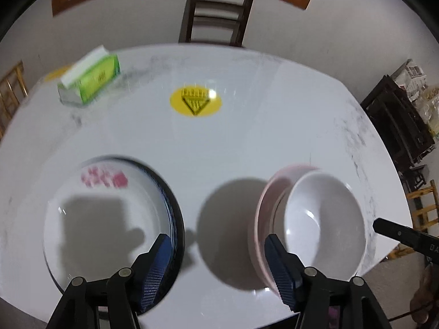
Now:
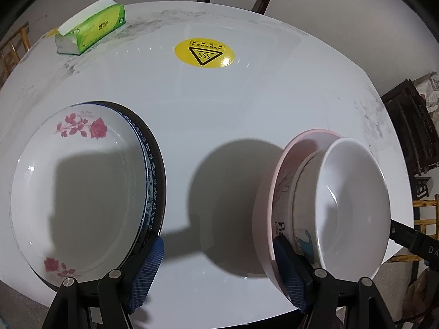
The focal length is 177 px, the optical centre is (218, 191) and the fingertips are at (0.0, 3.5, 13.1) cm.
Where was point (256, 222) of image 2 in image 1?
[250, 248]
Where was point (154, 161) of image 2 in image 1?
[172, 204]
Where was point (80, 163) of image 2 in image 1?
[107, 208]
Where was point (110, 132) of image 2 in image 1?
[131, 182]
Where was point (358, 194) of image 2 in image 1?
[334, 210]
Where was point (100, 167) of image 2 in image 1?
[125, 211]
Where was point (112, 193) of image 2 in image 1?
[138, 230]
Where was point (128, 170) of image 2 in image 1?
[151, 213]
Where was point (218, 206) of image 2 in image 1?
[221, 236]
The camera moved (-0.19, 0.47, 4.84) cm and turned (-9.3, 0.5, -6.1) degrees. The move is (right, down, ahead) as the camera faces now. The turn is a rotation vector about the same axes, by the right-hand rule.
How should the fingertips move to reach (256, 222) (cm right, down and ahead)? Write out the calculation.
Match in image 1: (250, 248)
Lens distortion: small
Without the rotation = (250, 248) rotated by (9.3, -0.5, 6.1) degrees = (243, 220)
Disparity in x = 243 − 256 = -13 px
Pixels from centre = 243 − 218 = 25 px
Depth = (focal length × move right − pixels from centre × move ahead) ÷ disparity = (177 × (-0.19) − 25 × 4.84) ÷ (-13) = (-33.63 − 121) ÷ (-13) = -154.63 ÷ (-13) = 11.9 cm
Right of the camera = (x − centre x) × depth ÷ focal length = (256 − 218) × 11.9 ÷ 177 = 2.6 cm
Down from the camera = (y − centre y) × depth ÷ focal length = (222 − 191) × 11.9 ÷ 177 = 2.1 cm
From the fingertips = (right, down, depth) − fingertips = (2.6, 2.1, 11.9) − (0.0, 3.5, 13.1) = (2.6, -1.4, -1.2) cm
Is that point where the fingertips would close? maybe
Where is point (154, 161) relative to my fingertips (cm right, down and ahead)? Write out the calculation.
Match in image 1: (172, 204)
Lens distortion: too large to triangulate
Estimated depth ≈ 13.6 cm
Right of the camera ≈ -5.1 cm
Down from the camera ≈ -2.5 cm
From the fingertips = (right, down, depth) − fingertips = (-5.1, -2.5, 13.6) − (0.0, 3.5, 13.1) = (-5.1, -6.0, 0.5) cm
Is that point where the fingertips would close? no
